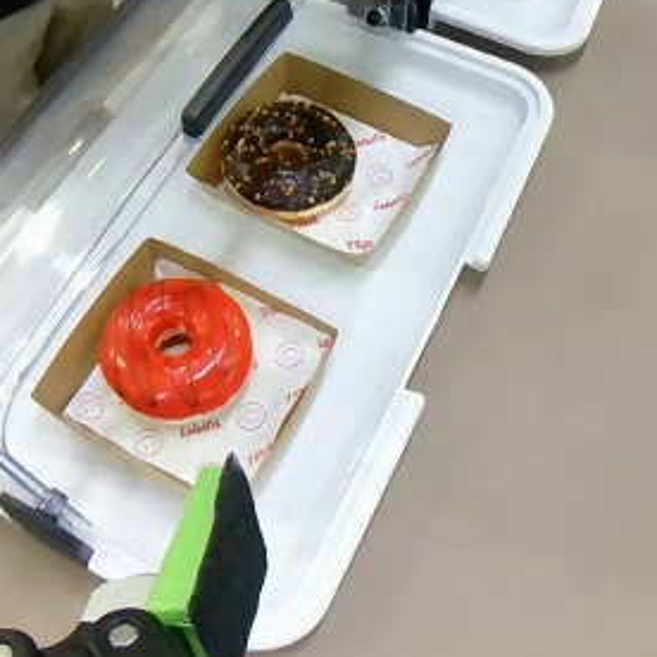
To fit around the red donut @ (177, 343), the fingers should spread 3.6 inches.
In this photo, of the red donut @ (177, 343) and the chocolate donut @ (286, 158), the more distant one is the chocolate donut.
